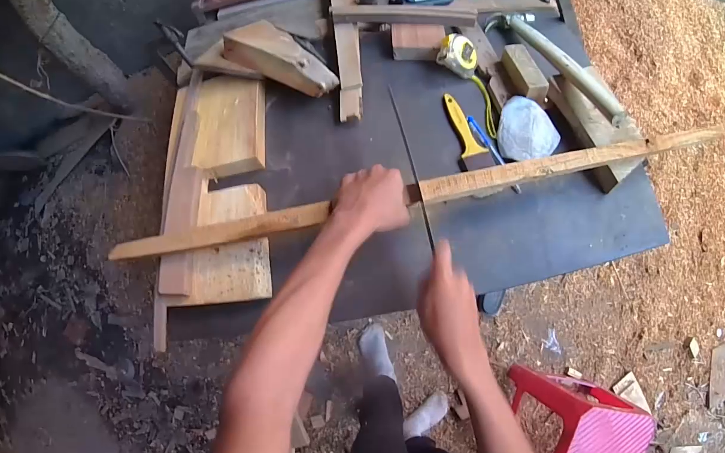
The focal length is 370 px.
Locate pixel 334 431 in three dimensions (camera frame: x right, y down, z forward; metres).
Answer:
(-0.098, 0.699, 1.118)

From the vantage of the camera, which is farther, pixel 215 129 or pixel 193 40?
pixel 193 40

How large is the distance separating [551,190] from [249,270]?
1.434 ft

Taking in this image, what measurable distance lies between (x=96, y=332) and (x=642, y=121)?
8.487 feet

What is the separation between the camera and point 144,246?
1.413 ft

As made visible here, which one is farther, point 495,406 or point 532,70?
point 532,70

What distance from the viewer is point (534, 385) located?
2.898ft

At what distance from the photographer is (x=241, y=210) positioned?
482 mm

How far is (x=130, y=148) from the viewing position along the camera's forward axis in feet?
4.39

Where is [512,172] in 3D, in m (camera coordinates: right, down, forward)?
(0.187, -0.068, 0.429)

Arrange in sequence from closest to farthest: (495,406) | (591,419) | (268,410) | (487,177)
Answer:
(268,410), (495,406), (487,177), (591,419)

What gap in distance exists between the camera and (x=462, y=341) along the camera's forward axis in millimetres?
340

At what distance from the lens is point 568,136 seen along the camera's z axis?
49.9cm

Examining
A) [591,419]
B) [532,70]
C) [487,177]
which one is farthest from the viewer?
[591,419]

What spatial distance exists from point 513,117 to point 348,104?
254 mm

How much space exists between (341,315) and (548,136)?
0.40m

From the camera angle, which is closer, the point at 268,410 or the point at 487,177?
the point at 268,410

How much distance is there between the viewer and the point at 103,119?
4.475ft

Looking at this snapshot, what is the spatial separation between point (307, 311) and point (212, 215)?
26.9 centimetres

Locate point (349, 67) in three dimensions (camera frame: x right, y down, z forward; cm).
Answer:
(-2.2, -25.6, 55.4)

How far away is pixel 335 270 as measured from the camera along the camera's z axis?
12.85 inches

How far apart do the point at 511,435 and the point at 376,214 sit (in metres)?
0.27

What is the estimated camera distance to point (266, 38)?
1.700 feet
